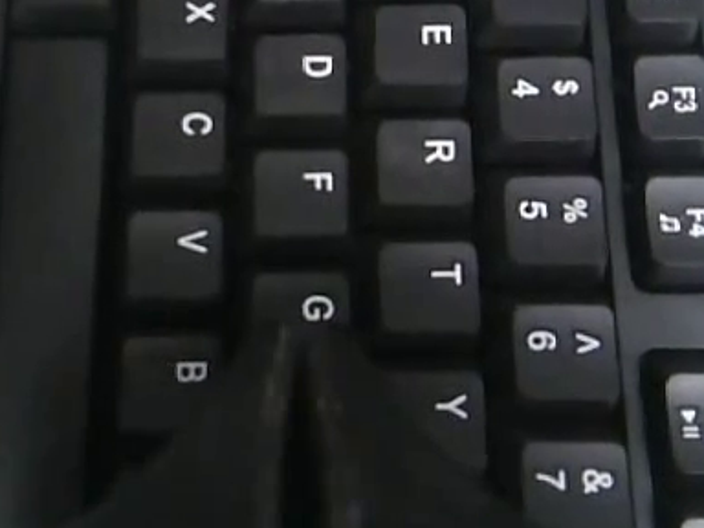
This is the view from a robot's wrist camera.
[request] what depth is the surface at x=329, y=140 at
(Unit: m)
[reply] 0.142 m
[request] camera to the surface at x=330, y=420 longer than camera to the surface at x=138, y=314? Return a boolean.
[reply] false
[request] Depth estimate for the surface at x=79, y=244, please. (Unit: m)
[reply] 0.137 m
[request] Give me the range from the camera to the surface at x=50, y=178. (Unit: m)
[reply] 0.139 m
